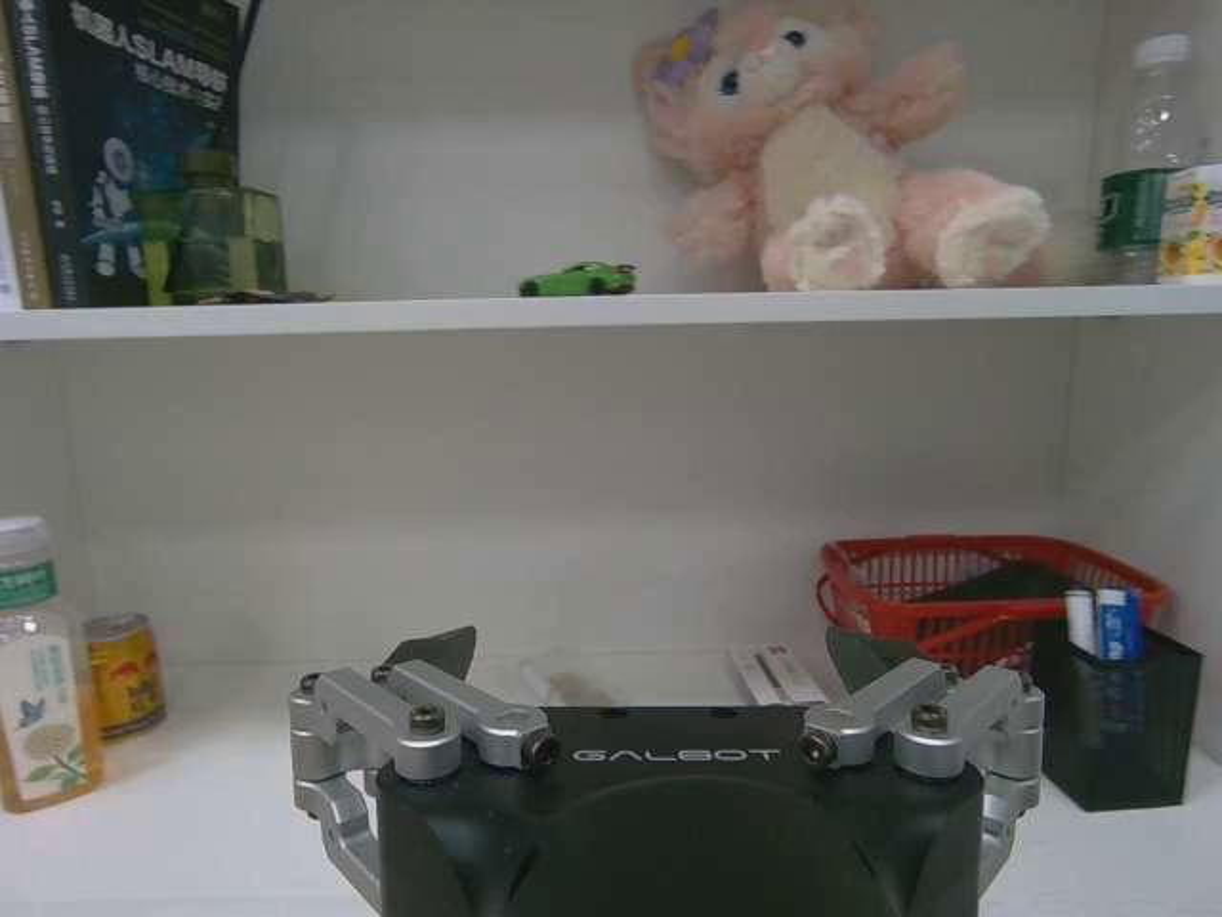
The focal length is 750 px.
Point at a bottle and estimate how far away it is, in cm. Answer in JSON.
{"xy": [48, 711], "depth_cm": 52.0}
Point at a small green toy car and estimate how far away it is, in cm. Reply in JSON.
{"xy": [592, 277], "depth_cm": 50.2}
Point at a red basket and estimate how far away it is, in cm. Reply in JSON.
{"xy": [999, 625], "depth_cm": 56.8}
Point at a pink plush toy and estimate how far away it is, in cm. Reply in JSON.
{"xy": [766, 104], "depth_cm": 57.1}
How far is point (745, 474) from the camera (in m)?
0.728
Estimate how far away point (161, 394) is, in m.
0.705
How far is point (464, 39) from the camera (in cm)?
65.1
